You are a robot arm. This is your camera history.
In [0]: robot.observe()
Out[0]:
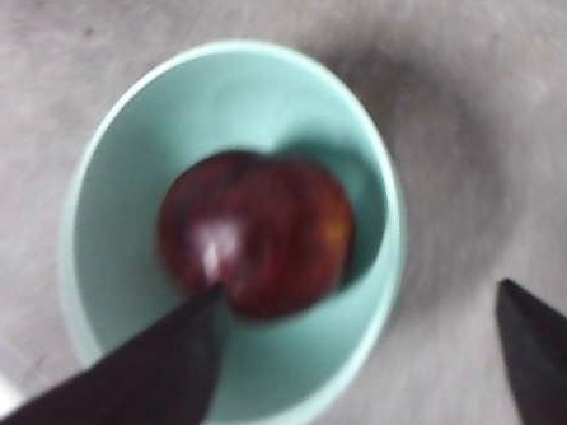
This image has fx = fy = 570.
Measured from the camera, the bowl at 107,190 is twenty centimetres away.
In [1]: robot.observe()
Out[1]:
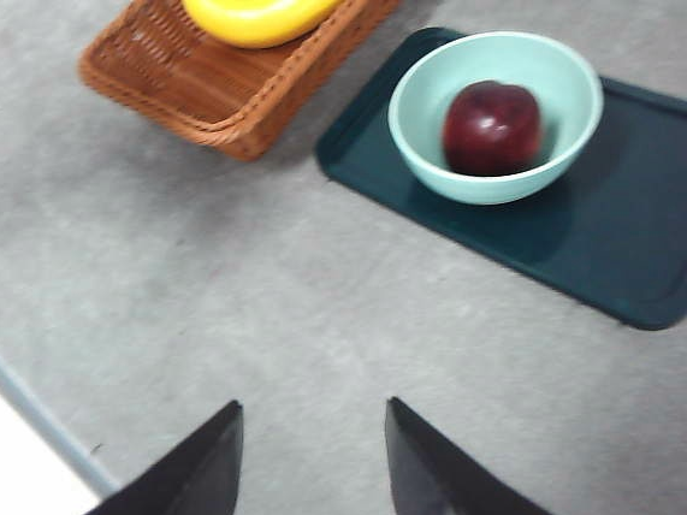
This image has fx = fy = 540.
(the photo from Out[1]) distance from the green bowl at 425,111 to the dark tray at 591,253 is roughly fourteen centimetres
